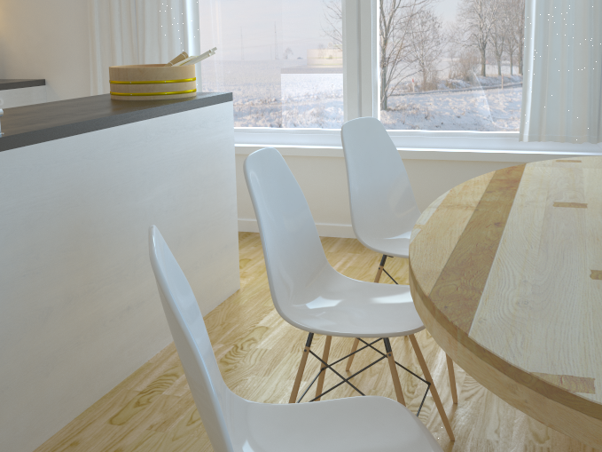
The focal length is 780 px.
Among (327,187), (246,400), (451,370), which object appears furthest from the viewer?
(327,187)

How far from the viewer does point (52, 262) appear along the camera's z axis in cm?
245

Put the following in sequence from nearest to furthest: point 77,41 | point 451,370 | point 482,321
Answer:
point 482,321 → point 451,370 → point 77,41

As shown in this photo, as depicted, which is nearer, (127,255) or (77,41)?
(127,255)

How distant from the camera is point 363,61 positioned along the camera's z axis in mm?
4488

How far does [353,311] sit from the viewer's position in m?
2.22

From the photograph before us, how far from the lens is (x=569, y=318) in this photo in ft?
4.44

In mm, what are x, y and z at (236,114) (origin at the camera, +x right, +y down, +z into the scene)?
(-404, -691, 4865)

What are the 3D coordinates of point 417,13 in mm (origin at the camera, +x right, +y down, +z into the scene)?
(658, -1200, 4352)

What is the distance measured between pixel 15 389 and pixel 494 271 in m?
1.47

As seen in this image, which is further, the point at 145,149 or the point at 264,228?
the point at 145,149

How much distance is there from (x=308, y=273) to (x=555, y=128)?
2275 millimetres

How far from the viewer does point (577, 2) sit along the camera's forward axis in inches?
153

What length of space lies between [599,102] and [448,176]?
0.91 m

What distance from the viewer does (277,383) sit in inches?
111

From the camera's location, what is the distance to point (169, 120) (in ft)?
10.1

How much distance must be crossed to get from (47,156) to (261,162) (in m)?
0.69

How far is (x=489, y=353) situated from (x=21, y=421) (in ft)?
5.37

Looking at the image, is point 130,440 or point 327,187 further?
point 327,187

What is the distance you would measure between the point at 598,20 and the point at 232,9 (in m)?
2.12

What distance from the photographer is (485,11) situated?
4.23m

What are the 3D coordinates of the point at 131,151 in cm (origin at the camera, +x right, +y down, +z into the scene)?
(-61, -27, 283)

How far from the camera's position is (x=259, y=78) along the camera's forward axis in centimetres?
476
